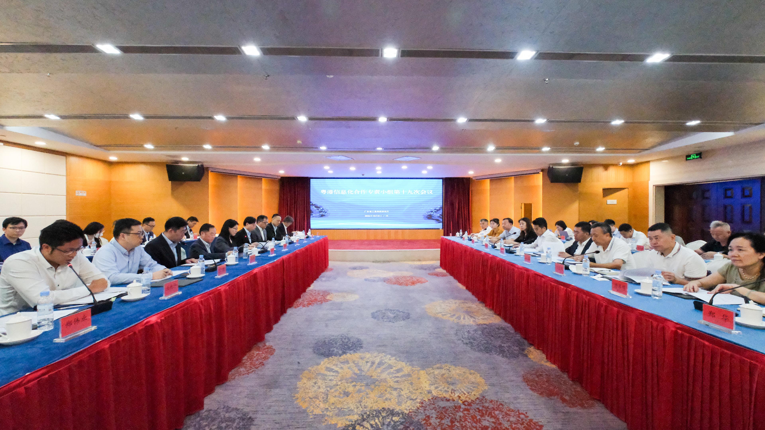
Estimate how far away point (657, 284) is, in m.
1.761
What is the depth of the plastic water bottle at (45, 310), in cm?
129.2
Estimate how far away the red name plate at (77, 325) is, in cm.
121.6
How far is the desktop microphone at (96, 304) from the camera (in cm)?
149.8
